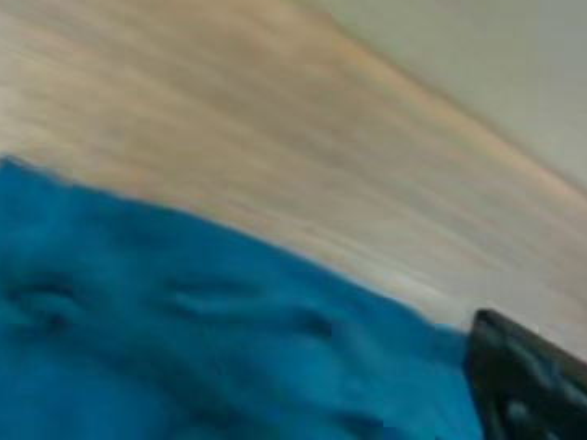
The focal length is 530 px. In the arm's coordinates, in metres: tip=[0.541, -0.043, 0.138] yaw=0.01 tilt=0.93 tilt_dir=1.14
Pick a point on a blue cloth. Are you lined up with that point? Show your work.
Blue cloth: pixel (168, 332)
Spot straight below the gripper: (50, 339)
Error right in the image ≈ 0.053 m
Error up in the image ≈ 0.003 m
Image right, in the arm's axes = (cos(yaw), sin(yaw)) = (cos(0.01), sin(0.01)) = (1.000, 0.010)
Image up, in the arm's axes = (-sin(yaw), cos(yaw)) = (-0.010, 1.000)
Move = error right × image right + error up × image up = 0.053 × (1.000, 0.010) + 0.003 × (-0.010, 1.000) = (0.053, 0.004) m
Goal = tip + move = (0.541, -0.043) + (0.053, 0.004) = (0.594, -0.039) m
Length of the move = √(0.053² + 0.004²) = 0.053 m
Lined up (within 0.02 m)? 0.053 ≥ 0.02, so no
